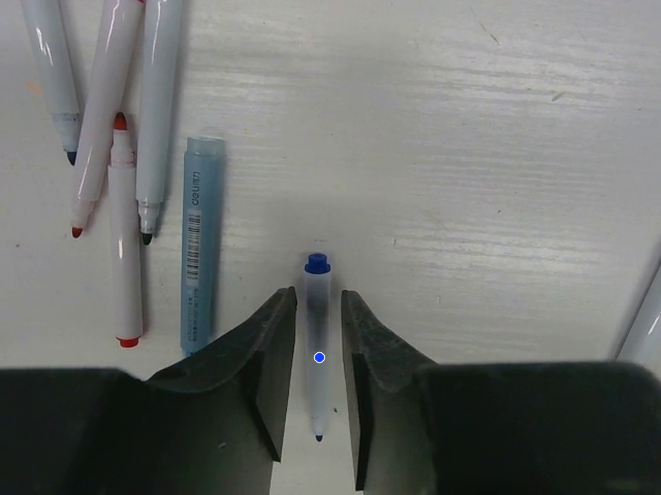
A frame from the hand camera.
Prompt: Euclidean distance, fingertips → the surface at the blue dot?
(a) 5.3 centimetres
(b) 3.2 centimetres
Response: (b)

